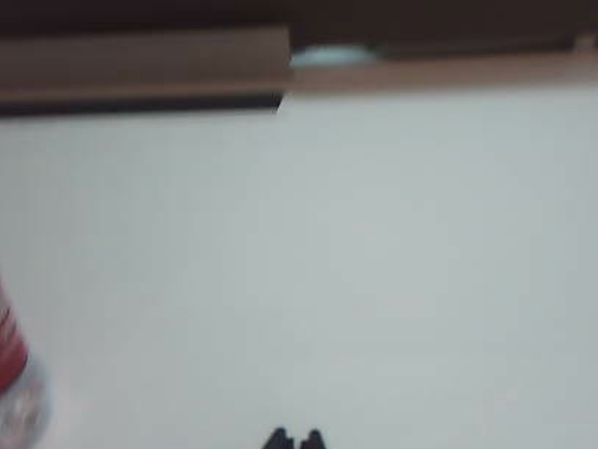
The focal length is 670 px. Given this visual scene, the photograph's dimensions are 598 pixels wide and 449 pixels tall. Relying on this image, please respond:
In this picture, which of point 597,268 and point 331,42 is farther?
point 331,42

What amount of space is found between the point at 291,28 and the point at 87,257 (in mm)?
367

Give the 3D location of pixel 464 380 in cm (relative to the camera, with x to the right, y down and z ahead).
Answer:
(8.0, 7.5, 32.2)

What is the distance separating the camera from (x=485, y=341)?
0.342 meters

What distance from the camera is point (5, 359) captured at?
0.299 meters

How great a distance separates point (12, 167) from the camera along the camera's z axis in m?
0.602

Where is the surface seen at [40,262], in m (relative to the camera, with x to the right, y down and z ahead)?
(-0.169, 0.024, 0.464)

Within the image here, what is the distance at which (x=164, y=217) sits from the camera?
492mm

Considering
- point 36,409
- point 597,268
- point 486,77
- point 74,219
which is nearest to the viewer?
point 36,409

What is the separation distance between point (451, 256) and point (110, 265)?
219 millimetres

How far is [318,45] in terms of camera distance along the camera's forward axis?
2.358ft

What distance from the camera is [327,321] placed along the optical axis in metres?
0.372

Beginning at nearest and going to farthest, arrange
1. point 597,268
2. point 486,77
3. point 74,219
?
point 597,268, point 74,219, point 486,77

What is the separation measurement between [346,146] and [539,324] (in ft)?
0.847

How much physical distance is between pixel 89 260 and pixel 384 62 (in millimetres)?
415

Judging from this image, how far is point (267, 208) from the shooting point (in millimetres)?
486

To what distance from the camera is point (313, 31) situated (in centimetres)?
71.2

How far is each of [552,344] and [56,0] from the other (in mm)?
639

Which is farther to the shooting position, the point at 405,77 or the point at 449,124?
the point at 405,77

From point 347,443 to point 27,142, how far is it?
0.472m

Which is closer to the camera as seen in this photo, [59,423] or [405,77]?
[59,423]

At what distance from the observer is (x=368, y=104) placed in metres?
0.636

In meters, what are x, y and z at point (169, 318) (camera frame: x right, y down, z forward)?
(-0.073, 0.053, 0.394)
